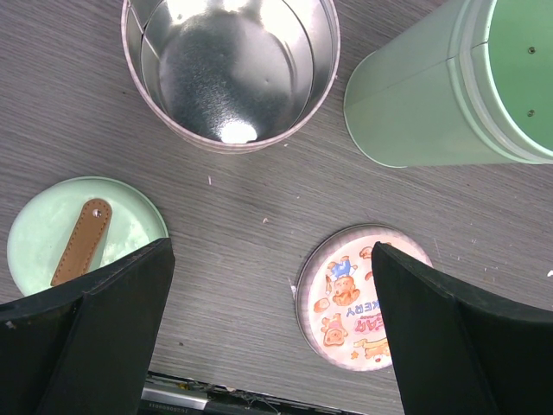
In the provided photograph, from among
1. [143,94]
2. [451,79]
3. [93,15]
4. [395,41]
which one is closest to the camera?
[451,79]

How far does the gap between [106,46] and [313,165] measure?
0.184 m

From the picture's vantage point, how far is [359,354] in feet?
0.993

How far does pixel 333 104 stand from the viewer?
28.9cm

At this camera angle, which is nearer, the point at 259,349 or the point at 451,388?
the point at 451,388

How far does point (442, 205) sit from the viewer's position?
32.0cm

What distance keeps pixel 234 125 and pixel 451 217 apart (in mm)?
221

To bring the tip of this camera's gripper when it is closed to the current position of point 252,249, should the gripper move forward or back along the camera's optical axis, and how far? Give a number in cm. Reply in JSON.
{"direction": "forward", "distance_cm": 13.8}

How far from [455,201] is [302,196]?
152 millimetres

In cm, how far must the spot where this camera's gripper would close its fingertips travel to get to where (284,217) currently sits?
14.1

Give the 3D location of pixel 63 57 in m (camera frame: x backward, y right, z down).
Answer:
(-0.245, -0.156, -0.111)

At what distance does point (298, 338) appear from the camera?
0.305 meters

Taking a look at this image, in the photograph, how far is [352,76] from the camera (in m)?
0.284

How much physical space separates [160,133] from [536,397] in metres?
0.262

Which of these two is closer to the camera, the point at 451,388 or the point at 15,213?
the point at 451,388

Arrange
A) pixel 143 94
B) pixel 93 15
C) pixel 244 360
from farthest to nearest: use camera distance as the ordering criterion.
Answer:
pixel 244 360 → pixel 93 15 → pixel 143 94

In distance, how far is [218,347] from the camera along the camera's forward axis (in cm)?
29.1

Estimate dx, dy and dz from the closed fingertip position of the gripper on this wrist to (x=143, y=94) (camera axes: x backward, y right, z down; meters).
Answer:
(-0.048, -0.076, -0.084)

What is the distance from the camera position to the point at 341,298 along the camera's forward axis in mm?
293

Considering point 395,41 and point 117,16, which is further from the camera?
point 117,16

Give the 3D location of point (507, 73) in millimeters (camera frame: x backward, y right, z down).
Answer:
(-233, 161, -94)

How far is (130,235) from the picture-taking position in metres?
0.245

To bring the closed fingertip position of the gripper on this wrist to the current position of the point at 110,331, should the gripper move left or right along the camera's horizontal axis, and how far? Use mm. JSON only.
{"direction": "left", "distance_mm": 43}

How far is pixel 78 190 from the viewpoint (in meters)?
0.236

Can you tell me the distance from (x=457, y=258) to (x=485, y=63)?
0.768 feet

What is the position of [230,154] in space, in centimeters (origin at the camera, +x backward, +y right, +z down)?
(-27.6, -3.8, -4.5)

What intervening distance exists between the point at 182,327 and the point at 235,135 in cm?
16.5
